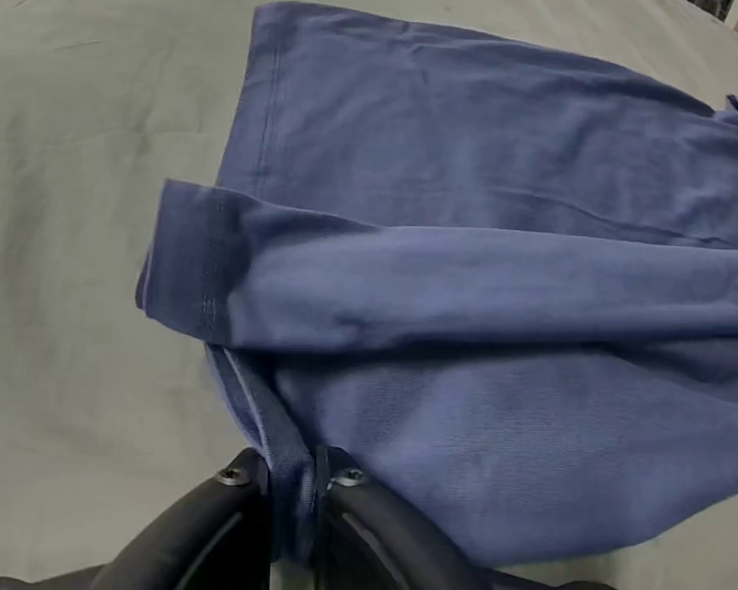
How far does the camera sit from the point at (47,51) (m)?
0.195 m
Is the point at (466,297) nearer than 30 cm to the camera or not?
yes
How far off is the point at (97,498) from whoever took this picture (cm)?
9.2 cm
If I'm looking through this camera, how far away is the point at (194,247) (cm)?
11.9 cm
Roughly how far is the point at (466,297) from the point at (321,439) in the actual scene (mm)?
63 mm
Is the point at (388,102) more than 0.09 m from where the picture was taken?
yes
